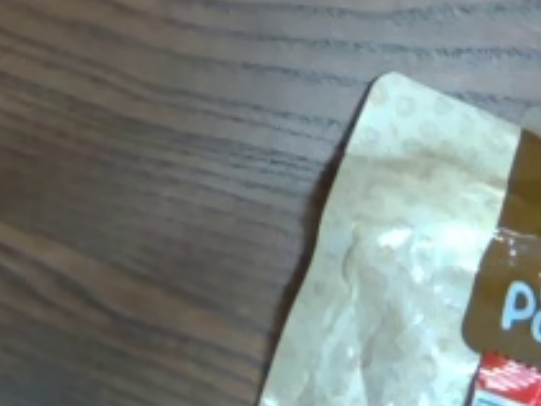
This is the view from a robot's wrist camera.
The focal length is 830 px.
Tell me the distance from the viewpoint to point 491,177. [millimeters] 233
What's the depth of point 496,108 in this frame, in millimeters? 242
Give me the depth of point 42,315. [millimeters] 233
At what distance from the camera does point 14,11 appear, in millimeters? 225
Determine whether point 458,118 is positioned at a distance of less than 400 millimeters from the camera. Yes
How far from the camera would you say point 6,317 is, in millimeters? 232
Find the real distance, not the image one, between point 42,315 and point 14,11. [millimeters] 86
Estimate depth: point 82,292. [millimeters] 234
